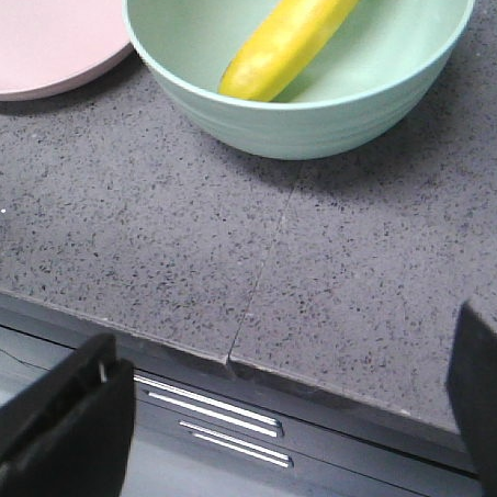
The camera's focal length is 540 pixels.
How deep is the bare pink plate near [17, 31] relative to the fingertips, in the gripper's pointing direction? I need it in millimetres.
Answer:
359 millimetres from the fingertips.
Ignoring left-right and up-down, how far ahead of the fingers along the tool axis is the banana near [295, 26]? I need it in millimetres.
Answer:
Around 262 millimetres to go.
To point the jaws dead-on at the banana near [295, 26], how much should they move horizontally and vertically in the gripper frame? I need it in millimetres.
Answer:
Move the gripper 7 millimetres right and 66 millimetres up.
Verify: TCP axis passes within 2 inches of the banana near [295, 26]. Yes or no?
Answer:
no
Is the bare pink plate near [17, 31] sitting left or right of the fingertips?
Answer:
Left, that's it.
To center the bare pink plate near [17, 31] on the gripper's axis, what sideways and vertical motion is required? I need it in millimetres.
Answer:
It's 212 millimetres left and 60 millimetres up.
